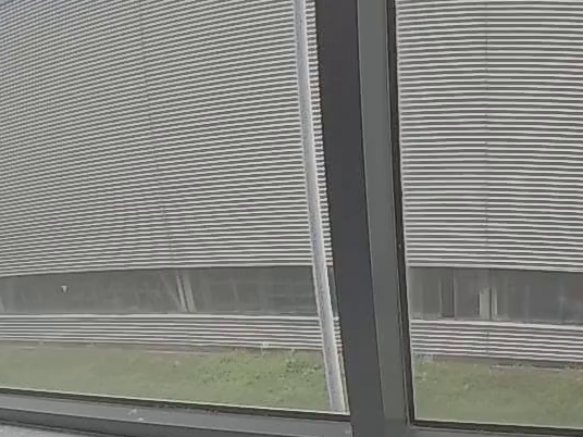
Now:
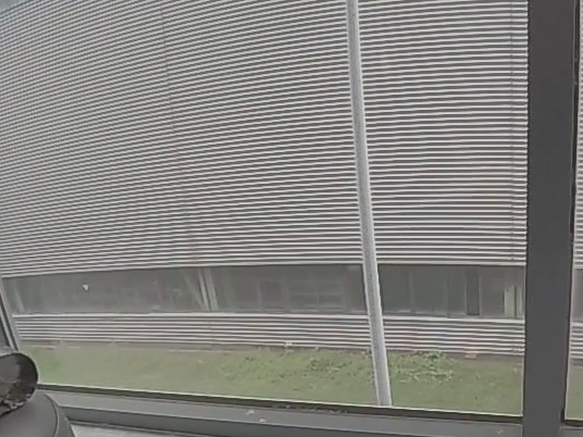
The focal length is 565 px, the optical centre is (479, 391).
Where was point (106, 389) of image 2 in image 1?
[18, 387]
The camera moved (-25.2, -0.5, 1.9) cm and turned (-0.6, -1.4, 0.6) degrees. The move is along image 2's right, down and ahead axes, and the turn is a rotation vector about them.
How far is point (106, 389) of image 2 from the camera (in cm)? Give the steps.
In image 1: (18, 387)
Lens distortion: too large to triangulate
Depth: about 121.4 cm
